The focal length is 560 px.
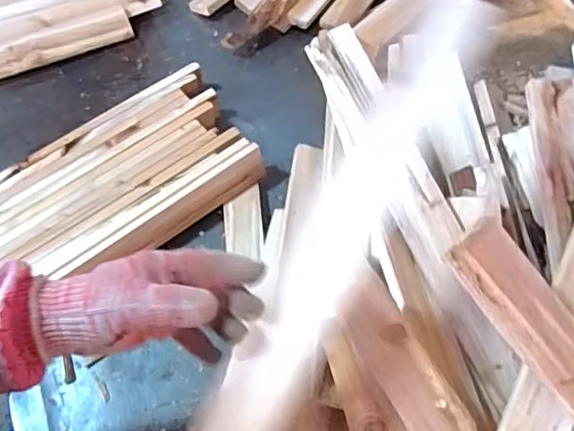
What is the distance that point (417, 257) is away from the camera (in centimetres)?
56.7

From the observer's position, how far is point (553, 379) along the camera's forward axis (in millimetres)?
438

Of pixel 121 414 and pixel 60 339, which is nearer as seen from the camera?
pixel 60 339

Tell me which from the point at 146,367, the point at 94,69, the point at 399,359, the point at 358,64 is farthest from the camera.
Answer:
the point at 94,69

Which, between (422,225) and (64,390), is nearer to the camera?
(422,225)

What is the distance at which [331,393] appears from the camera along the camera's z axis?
532mm

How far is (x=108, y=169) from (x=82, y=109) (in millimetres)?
175

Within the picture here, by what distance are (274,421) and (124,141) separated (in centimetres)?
47.9

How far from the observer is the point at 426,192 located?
1.873ft

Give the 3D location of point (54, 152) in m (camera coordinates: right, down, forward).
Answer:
(-0.313, -0.084, 0.735)

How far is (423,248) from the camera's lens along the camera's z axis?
566 mm

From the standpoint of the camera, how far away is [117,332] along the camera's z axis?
37.2 centimetres

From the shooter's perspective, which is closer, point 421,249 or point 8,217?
point 421,249

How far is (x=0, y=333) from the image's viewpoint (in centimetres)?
34.8

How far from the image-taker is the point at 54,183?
709mm

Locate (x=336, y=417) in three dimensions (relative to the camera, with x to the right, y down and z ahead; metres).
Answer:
(0.047, 0.197, 0.548)

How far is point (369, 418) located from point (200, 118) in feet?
1.531

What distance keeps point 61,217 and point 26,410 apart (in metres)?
0.234

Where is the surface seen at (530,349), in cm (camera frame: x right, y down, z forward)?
(17.8, 10.0, 43.5)

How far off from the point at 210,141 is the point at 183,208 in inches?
4.20

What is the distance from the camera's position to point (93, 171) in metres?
0.723

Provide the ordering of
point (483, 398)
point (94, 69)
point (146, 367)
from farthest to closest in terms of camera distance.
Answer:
1. point (94, 69)
2. point (146, 367)
3. point (483, 398)

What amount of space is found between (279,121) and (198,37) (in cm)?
21.1
